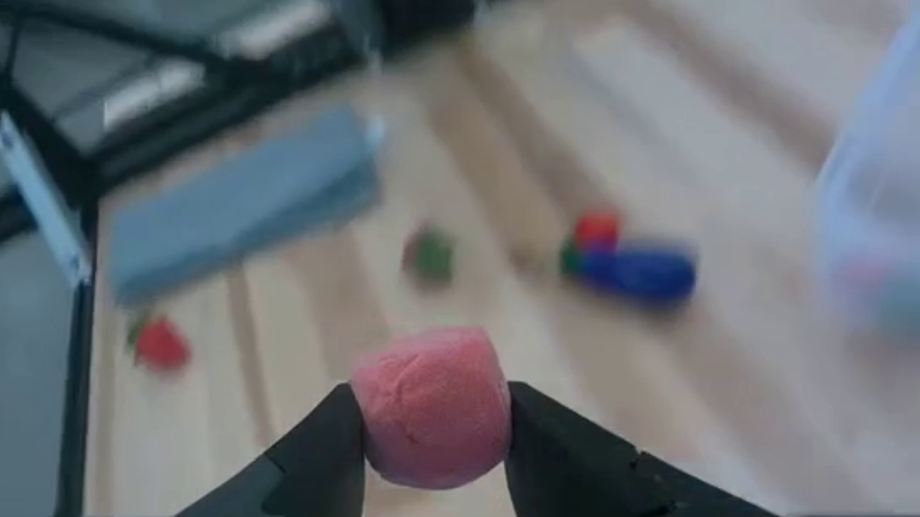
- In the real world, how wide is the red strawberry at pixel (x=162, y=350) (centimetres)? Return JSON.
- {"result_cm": 3.8}
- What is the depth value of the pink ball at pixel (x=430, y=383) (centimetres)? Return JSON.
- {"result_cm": 9.5}
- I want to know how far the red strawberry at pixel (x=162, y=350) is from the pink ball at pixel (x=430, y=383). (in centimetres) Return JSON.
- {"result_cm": 33.9}
